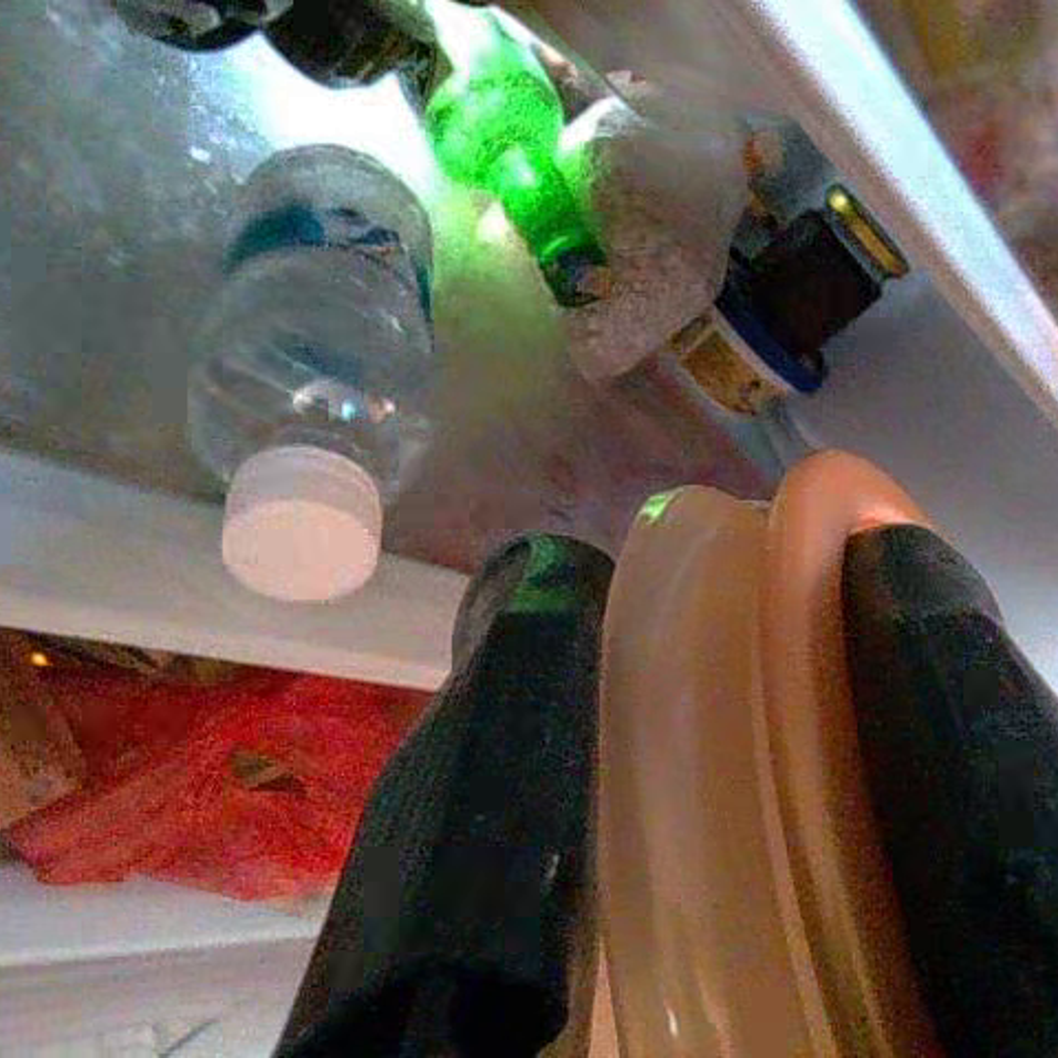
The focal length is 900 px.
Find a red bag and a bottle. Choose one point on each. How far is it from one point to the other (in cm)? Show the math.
Red bag: at (232, 787), depth: about 32.7 cm
Bottle: at (309, 419), depth: about 18.5 cm
Gap in the image plane: about 14.3 cm
Depth gap = 32.7 - 18.5 = 14.2 cm
Straight-line distance = sqrt(gap in the image plane^2 + depth gap^2) = sqrt(14.3^2 + 14.2^2) = 20.2 cm
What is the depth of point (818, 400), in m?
0.55
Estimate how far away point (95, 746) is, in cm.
31.7
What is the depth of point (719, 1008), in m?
0.06
